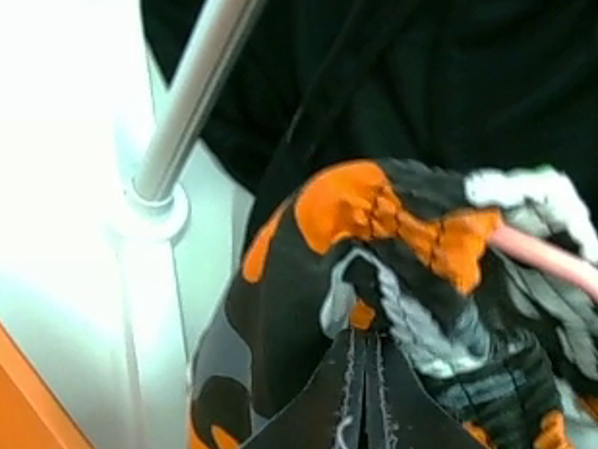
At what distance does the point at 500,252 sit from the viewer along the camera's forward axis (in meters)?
0.15

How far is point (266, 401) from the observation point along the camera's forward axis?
0.528 ft

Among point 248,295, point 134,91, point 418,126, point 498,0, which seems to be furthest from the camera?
point 134,91

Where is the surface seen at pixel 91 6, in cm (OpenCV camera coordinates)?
(-14.7, -15.6, 56.5)

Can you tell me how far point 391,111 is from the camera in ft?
1.33

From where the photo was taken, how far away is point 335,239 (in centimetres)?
15.1

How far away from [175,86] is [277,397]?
253 millimetres

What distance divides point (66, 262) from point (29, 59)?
0.15m

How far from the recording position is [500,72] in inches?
13.29

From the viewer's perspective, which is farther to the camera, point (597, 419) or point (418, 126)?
point (418, 126)

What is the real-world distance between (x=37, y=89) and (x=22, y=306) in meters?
0.16

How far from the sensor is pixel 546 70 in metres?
0.32

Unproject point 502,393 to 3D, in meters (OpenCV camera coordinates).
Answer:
(0.045, 0.037, 0.161)

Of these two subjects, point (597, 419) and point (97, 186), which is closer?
point (597, 419)

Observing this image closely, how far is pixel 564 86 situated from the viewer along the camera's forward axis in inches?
12.10

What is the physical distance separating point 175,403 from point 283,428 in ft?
1.17

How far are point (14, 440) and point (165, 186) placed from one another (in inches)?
7.02

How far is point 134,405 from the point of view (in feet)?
1.44

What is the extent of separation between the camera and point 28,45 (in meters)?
0.54

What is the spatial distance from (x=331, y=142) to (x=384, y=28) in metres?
0.09

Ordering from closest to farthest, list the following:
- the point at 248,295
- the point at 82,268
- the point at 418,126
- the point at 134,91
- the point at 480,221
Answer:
the point at 480,221
the point at 248,295
the point at 418,126
the point at 82,268
the point at 134,91

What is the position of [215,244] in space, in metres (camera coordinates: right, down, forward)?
(-0.054, 0.014, 0.513)

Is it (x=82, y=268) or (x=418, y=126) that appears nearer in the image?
(x=418, y=126)
